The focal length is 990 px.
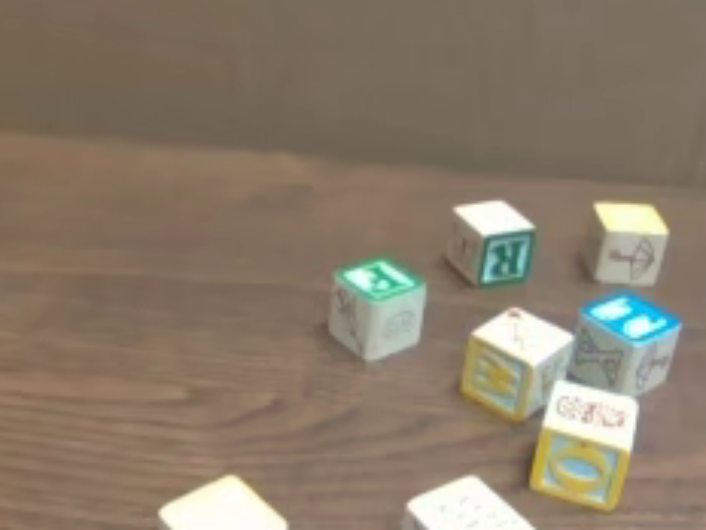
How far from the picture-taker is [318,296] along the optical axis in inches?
18.72

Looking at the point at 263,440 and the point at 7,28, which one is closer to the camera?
the point at 263,440

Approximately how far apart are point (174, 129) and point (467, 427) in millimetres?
328

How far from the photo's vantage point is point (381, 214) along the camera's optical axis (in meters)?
0.56

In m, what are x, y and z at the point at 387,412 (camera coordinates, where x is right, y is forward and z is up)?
(0.013, 0.401, -0.059)

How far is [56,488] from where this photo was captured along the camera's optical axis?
0.34 metres

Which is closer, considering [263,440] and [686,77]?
[263,440]

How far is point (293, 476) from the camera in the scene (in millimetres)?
362

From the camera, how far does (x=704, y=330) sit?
1.568ft

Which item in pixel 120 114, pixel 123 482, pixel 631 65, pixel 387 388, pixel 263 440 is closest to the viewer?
pixel 123 482

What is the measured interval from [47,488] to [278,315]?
5.86 inches

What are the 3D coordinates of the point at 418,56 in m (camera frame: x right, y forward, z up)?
(0.037, 0.601, 0.124)

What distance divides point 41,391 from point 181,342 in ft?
0.22

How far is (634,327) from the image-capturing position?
415mm

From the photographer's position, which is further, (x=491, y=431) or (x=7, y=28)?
(x=7, y=28)

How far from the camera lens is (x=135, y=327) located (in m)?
0.44

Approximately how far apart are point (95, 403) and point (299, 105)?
29.0 cm

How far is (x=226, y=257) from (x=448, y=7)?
0.20 metres

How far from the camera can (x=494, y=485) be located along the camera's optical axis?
369mm

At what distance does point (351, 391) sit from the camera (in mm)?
411

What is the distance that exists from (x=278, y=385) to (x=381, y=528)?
0.09 meters

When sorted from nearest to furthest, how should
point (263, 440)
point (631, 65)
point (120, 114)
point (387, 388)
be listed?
1. point (263, 440)
2. point (387, 388)
3. point (631, 65)
4. point (120, 114)

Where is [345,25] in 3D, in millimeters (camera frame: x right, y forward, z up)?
(-6, 596, 142)
